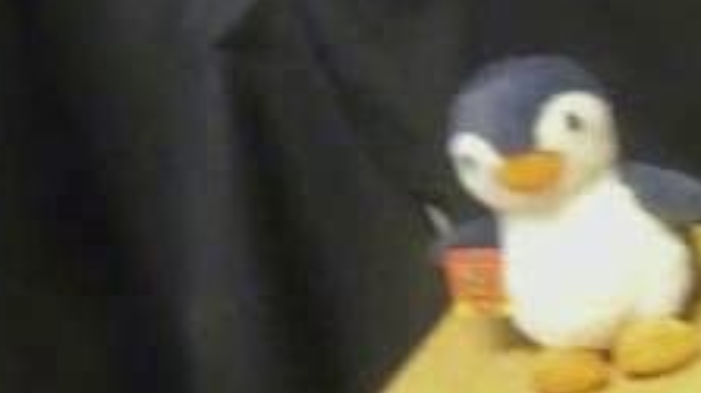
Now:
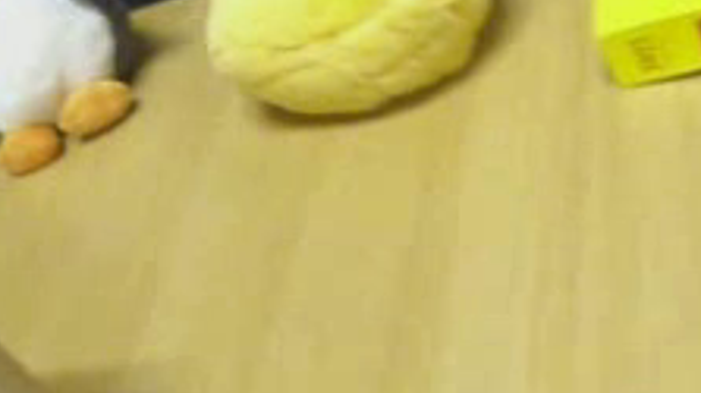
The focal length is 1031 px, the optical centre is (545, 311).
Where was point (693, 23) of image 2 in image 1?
out of view
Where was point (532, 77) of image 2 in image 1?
out of view
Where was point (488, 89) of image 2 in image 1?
out of view
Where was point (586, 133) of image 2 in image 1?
out of view
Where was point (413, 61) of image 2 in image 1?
out of view
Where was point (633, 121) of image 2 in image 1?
out of view
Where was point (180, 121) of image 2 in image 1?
out of view
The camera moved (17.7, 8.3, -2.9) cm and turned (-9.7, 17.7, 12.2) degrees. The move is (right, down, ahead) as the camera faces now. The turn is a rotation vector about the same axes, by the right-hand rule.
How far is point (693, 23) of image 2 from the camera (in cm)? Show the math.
Same point in image 1: out of view, so can't triangulate
Estimated depth ≈ 49.0 cm
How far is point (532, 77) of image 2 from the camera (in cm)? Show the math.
Same point in image 1: out of view, so can't triangulate
Estimated depth ≈ 55.4 cm
